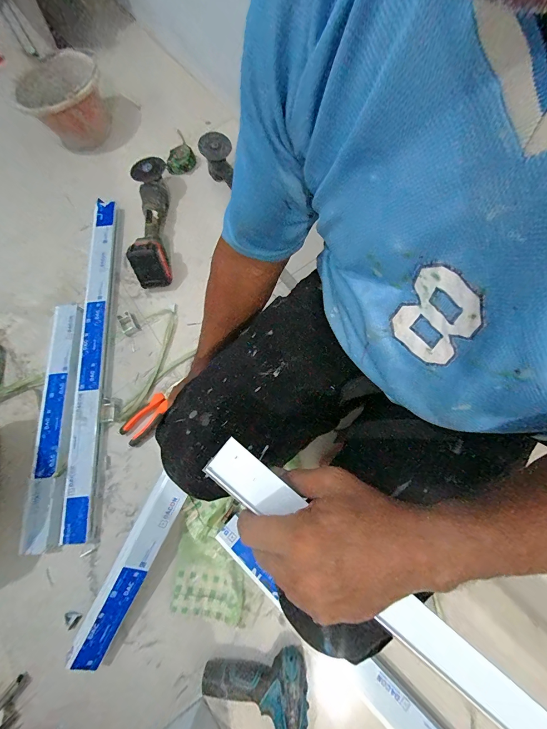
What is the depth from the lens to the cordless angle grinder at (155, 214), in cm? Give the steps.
Edge pixels: (145, 158), (150, 289)
True span across the view ≈ 36.7 cm
Apparent span = √((150 − 145)² + (289 − 158)²) = 131 px
Focal length ≈ 320 px
Depth = focal length × true span / apparent span = 320 × 36.7 / 131 = 89.6 cm
